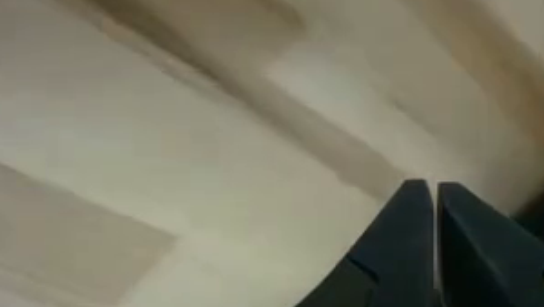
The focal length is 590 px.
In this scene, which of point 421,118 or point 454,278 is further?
point 421,118

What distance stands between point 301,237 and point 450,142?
0.046 meters

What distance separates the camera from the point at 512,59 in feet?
0.454

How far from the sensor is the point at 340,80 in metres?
0.132

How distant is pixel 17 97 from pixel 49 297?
0.053 m

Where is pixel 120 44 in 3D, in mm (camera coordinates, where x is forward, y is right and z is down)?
(117, -28, -21)

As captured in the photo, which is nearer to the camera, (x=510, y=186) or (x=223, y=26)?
(x=223, y=26)

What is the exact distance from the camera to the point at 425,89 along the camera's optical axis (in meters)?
0.138

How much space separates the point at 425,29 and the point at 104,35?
0.217 feet

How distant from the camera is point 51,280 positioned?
14.8 centimetres

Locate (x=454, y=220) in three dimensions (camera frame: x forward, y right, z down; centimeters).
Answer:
(8.6, 2.7, 1.0)

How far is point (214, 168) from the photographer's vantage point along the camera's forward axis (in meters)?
0.139

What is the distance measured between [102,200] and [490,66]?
94 mm

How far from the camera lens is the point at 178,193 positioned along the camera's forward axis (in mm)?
141

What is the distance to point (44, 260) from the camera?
0.472 feet

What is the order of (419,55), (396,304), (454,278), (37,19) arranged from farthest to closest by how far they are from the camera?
(419,55), (37,19), (454,278), (396,304)

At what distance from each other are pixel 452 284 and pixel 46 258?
9.3cm

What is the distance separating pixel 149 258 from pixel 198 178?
0.082 ft

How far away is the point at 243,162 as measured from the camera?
140 millimetres

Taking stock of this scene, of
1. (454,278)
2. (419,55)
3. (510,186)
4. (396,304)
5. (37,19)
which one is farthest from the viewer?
(510,186)

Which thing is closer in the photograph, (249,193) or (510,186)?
(249,193)

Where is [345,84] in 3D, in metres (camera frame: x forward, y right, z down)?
(0.133, 0.017, -0.016)

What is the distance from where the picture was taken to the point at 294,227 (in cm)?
15.5
